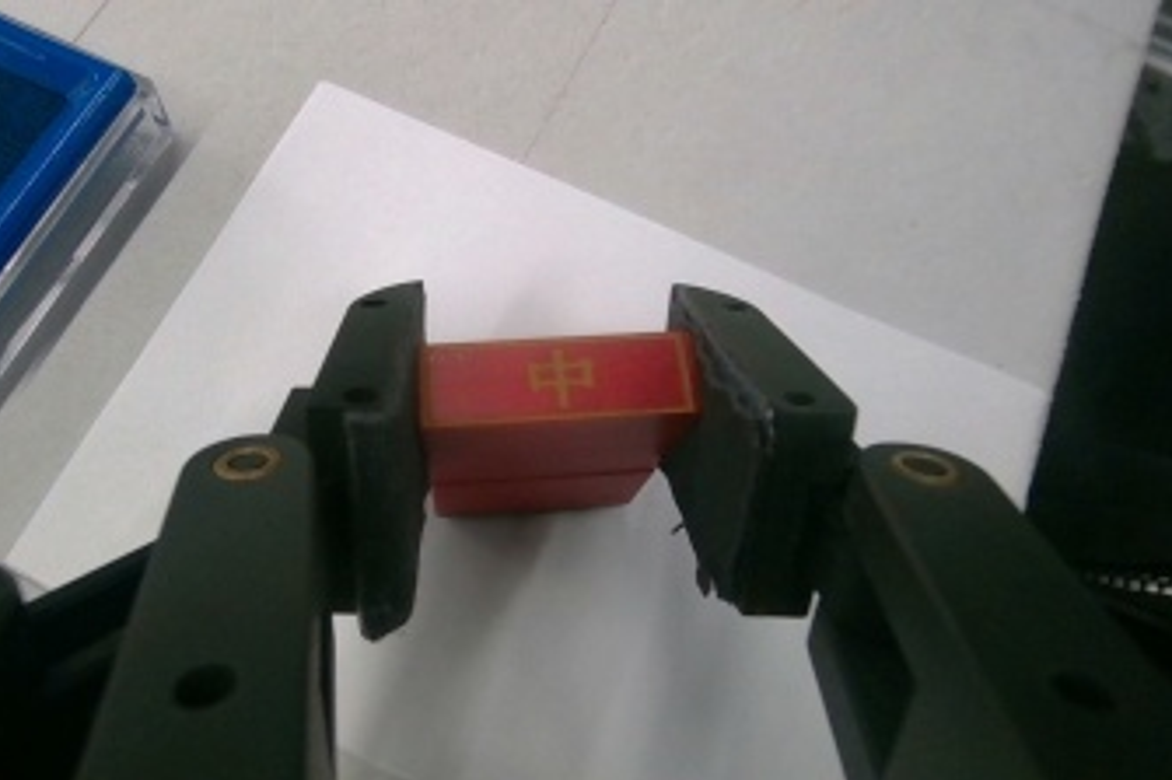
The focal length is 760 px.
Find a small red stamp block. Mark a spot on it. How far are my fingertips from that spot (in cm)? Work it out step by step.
Where the fingertips would meet: at (527, 387), depth ~ 10.8 cm
Small red stamp block: at (558, 414), depth ~ 9.6 cm
Ahead = object depth - fingertip depth = 9.6 - 10.8 = -1.2 cm
Right of the fingertips ~ 0.3 cm
Down from the fingertips ~ 0.4 cm
Straight-line distance = sqrt(ahead**2 + right**2 + down**2) = sqrt((-1.2)**2 + 0.3**2 + 0.4**2) = 1.3 cm
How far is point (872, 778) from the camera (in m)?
0.069
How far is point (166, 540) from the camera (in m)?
0.066
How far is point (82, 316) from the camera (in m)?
0.133
